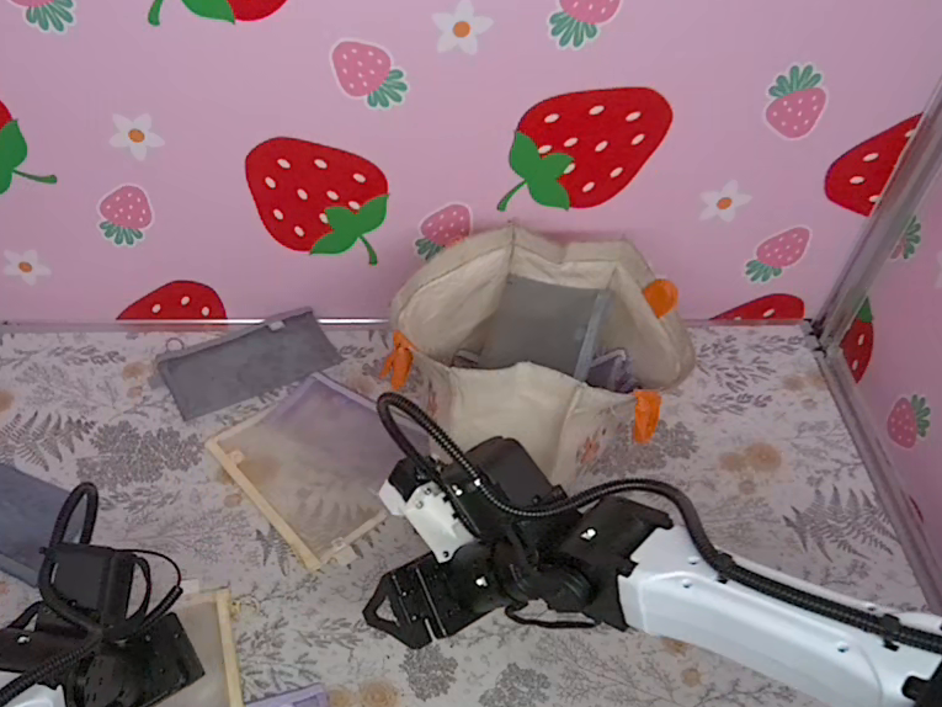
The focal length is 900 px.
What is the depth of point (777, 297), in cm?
124.4
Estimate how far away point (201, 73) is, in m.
0.987
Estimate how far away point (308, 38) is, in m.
0.965
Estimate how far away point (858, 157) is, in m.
1.078
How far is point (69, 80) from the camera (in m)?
0.996
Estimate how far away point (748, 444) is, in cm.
111.7
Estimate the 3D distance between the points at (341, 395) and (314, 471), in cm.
11.8
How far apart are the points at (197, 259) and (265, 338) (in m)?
0.138
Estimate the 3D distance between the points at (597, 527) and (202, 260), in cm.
74.1
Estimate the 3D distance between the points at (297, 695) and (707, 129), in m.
0.793
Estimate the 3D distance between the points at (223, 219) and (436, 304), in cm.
31.1
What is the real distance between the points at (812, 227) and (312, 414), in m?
0.690
